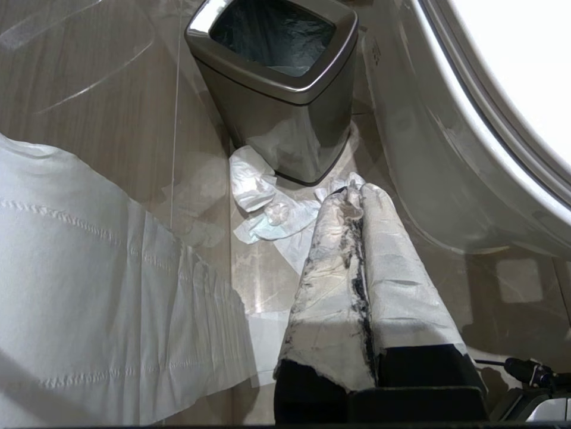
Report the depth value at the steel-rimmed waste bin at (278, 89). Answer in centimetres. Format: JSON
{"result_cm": 54.2}

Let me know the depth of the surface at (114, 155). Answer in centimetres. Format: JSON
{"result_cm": 38.5}

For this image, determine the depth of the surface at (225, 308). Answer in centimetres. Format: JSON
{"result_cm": 37.5}

